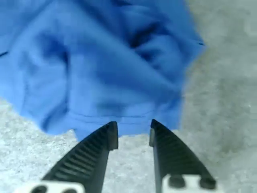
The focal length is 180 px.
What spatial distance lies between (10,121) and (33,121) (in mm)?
24

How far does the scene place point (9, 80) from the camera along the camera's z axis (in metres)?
0.160

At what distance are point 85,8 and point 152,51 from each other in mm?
59

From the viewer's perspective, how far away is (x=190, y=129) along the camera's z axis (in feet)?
0.651

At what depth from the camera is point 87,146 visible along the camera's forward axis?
10.3cm

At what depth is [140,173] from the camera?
0.734 ft

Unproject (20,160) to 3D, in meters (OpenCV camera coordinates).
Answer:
(-0.122, 0.072, 0.207)

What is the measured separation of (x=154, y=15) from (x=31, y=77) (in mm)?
112

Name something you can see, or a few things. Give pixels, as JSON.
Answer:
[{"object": "blue shirt", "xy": [104, 68]}]

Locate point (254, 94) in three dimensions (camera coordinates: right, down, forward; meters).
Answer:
(0.127, -0.003, 0.182)

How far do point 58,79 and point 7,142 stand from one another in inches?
4.04

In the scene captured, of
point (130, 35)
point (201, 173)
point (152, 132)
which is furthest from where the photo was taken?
point (130, 35)

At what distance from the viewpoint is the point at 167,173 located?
8.3 cm

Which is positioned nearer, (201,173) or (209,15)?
(201,173)

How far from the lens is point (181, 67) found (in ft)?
0.507

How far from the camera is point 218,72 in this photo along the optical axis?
17.0 centimetres

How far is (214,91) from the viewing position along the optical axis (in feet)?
0.586

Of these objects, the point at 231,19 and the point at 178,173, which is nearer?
the point at 178,173
